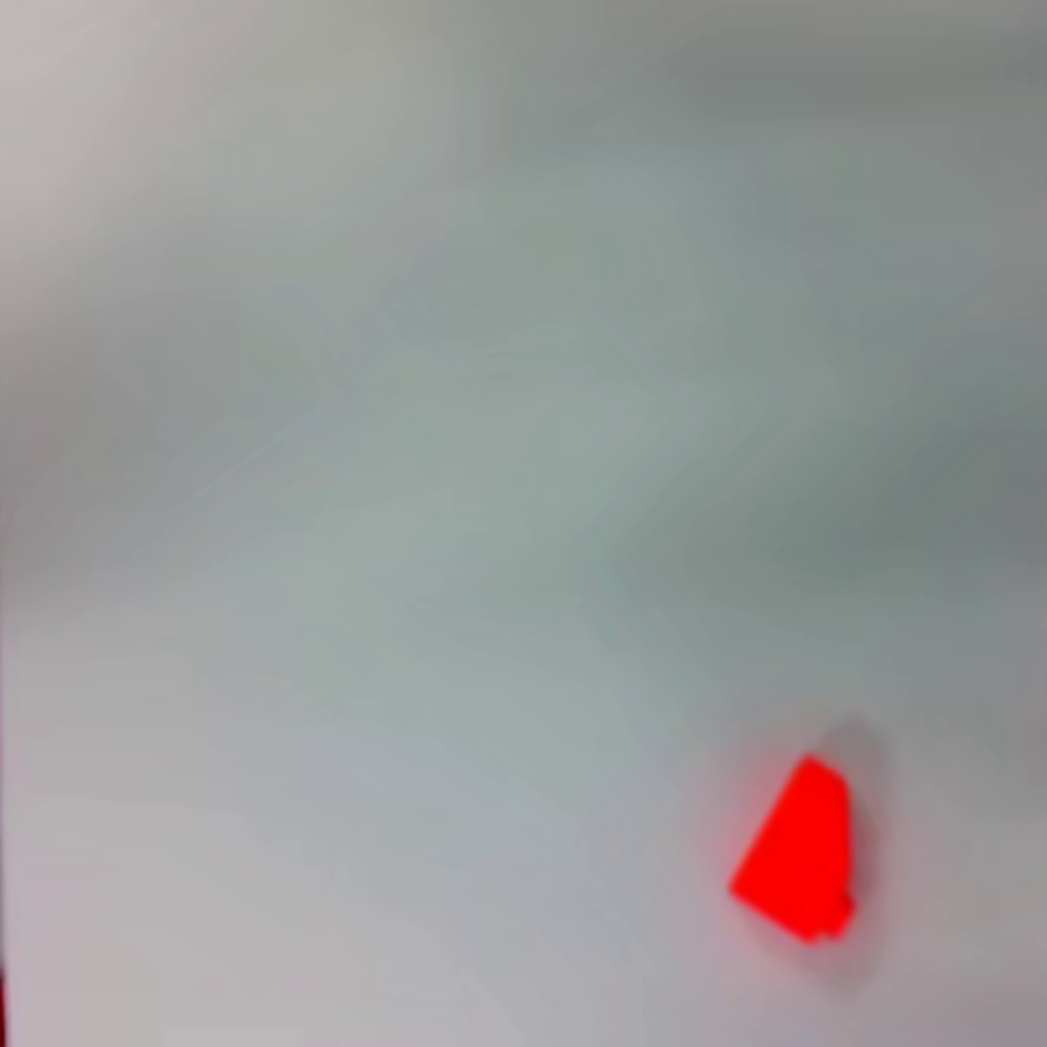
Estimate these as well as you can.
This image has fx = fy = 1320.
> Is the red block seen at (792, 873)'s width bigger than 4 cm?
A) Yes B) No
B) No
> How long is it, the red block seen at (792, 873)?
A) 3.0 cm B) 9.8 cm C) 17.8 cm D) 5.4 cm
A) 3.0 cm
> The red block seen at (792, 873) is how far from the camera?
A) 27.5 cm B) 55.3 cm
A) 27.5 cm
